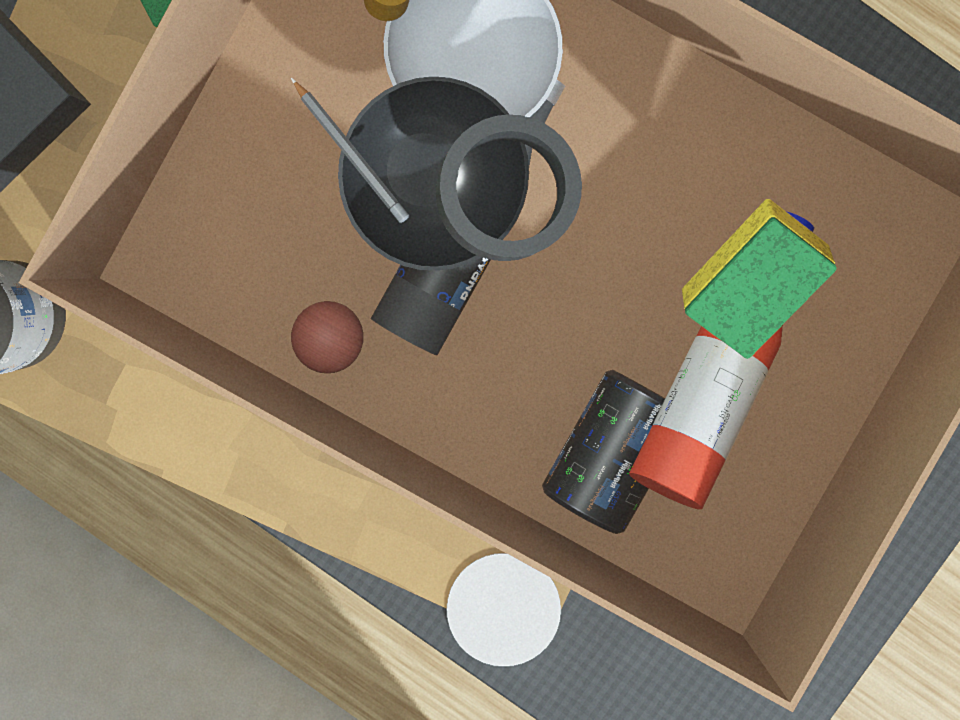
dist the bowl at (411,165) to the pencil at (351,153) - 0.09 m
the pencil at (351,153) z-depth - 1.22 m
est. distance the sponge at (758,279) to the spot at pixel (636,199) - 0.19 m
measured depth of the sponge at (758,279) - 1.21 m
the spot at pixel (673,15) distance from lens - 1.30 m
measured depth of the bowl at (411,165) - 1.29 m
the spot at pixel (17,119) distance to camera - 1.31 m
